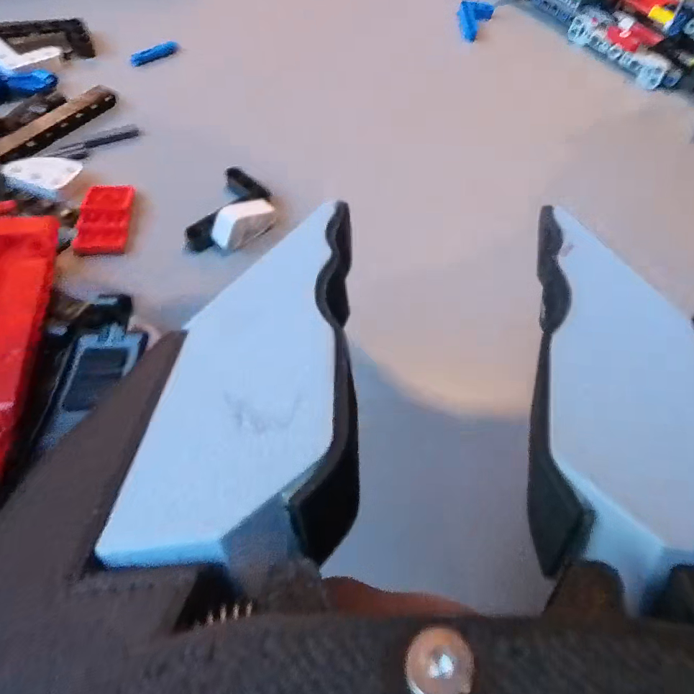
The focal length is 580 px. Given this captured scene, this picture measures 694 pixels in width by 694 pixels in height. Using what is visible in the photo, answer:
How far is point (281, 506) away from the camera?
0.073 meters

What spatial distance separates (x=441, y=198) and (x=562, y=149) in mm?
85

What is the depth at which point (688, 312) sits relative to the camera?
23.1 centimetres

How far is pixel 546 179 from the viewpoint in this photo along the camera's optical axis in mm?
269

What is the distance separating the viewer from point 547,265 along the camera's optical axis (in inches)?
4.79

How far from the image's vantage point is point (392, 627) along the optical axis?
57 mm

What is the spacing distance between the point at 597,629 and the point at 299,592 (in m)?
0.029

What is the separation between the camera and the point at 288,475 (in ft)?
0.247

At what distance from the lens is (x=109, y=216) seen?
231 millimetres

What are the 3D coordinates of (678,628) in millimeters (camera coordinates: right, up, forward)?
(31, -25, 53)

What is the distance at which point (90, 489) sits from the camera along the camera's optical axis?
0.078 m

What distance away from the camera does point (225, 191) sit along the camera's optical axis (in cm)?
24.9

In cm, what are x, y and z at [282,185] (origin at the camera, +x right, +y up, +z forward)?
(-2.6, 7.4, 25.3)

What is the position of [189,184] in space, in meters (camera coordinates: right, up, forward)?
(-0.063, 0.071, 0.249)
